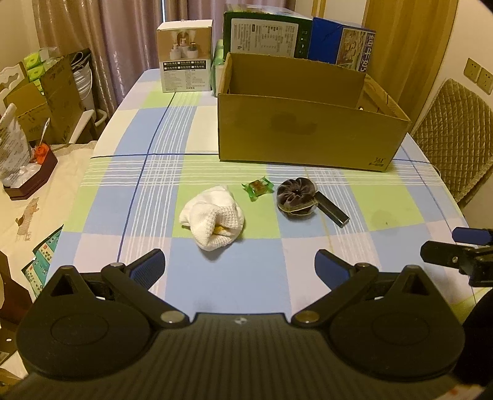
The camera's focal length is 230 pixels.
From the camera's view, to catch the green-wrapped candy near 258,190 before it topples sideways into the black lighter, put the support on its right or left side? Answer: Right
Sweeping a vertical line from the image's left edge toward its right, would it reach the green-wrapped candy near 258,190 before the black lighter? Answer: Yes
